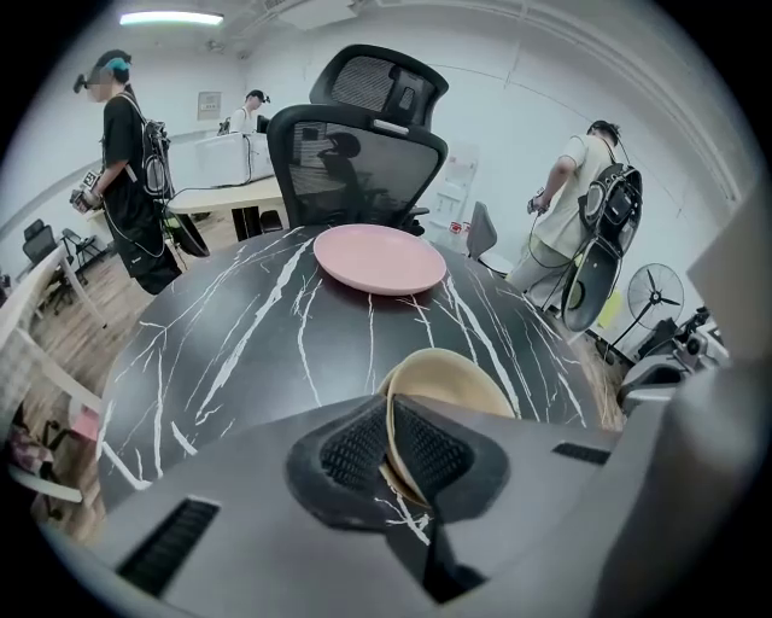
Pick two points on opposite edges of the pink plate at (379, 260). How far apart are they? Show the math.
Physical span ≈ 23.6 cm
Opposite edges: (312, 247), (445, 273)
Apparent span = √((445 − 312)² + (273 − 247)²) = 136 px
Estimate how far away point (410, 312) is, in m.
0.27
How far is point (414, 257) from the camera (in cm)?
37.1
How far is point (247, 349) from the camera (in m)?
0.17
